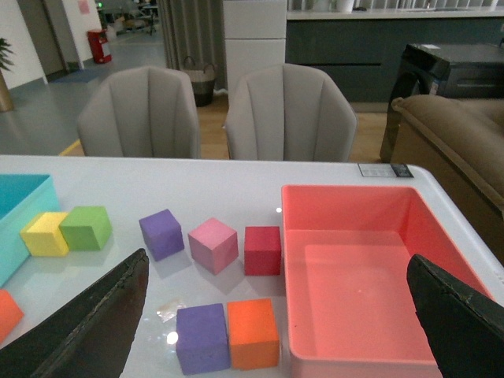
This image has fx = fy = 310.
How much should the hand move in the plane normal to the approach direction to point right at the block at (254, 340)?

left by 0.6 cm and down by 27.2 cm

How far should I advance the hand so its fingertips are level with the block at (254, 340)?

around 16.0 cm

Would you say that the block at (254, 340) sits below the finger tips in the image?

yes

